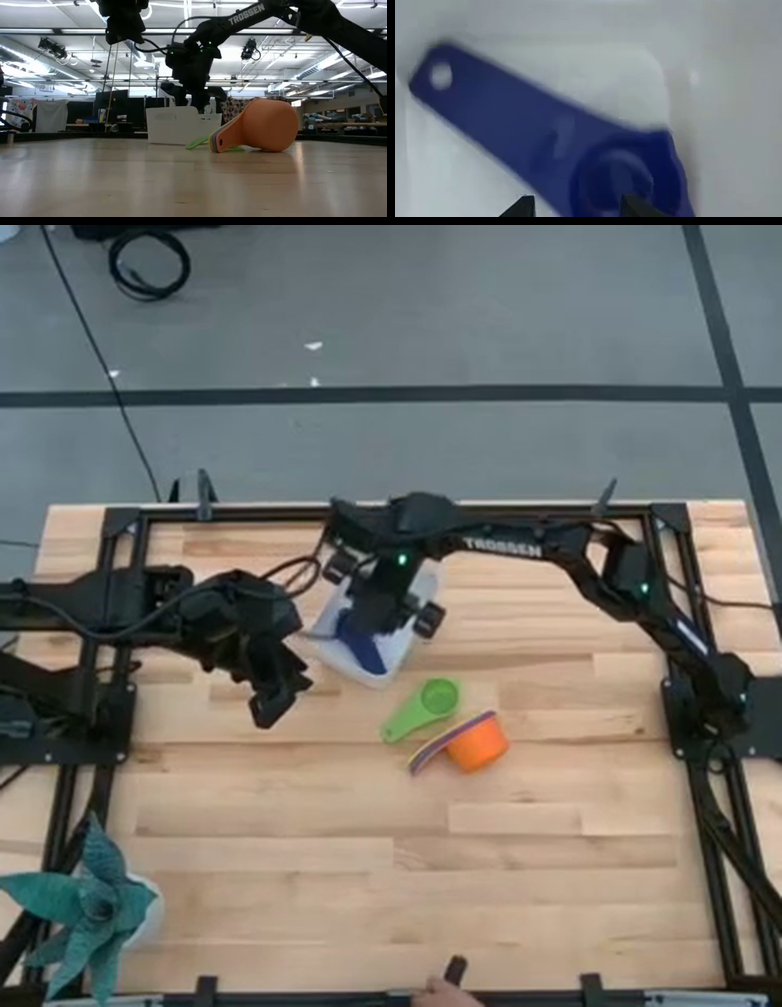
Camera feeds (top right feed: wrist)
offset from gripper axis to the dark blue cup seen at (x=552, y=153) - left 0.8 cm / up 0.6 cm
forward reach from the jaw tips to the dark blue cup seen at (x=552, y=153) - 3.3 cm
